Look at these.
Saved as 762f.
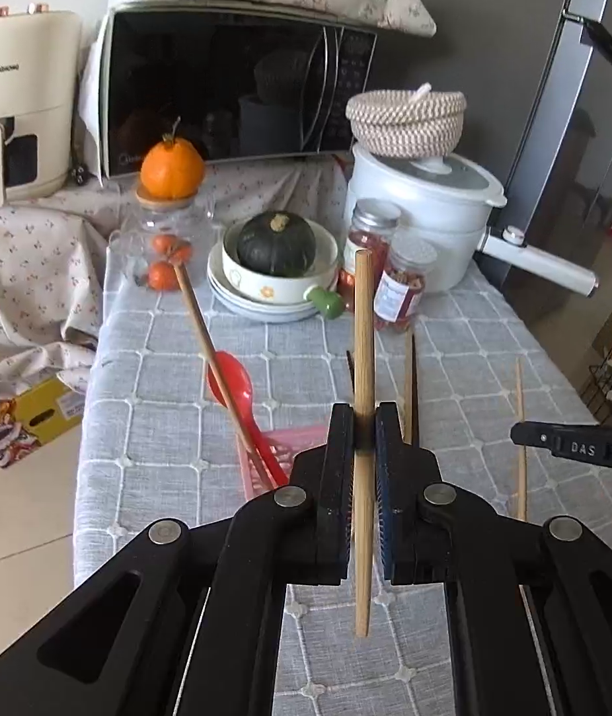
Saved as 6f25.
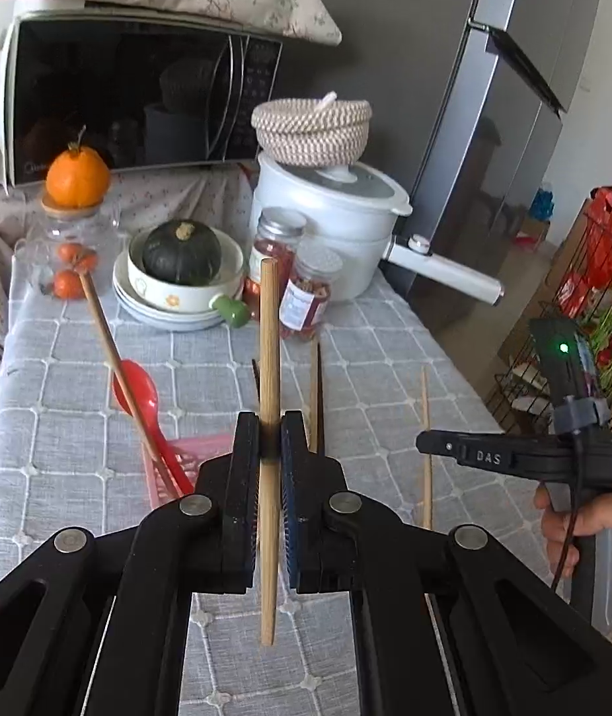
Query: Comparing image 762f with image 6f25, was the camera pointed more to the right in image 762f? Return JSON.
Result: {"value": "no"}
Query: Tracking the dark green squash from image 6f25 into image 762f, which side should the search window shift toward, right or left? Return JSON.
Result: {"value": "right"}
